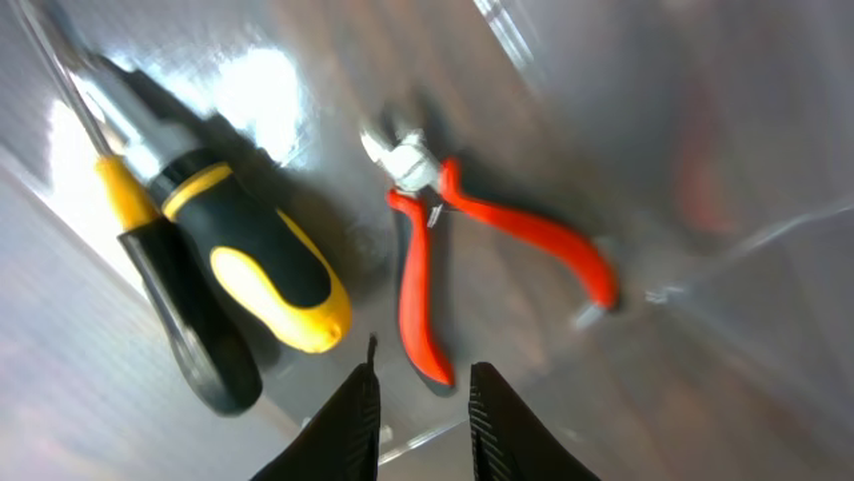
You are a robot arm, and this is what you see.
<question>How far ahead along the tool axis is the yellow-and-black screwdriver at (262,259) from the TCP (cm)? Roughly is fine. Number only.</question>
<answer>5</answer>
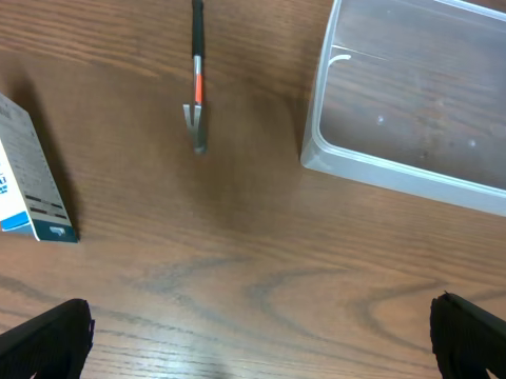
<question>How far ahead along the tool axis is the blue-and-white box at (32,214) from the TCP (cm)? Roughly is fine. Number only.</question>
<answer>16</answer>
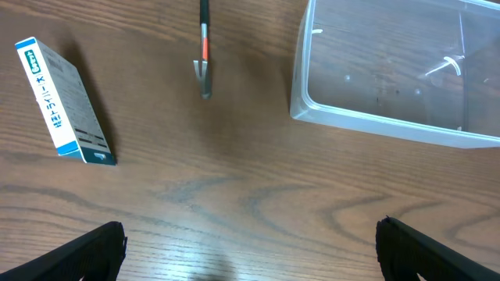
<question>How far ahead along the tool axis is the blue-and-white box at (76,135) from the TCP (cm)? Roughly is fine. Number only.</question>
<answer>17</answer>
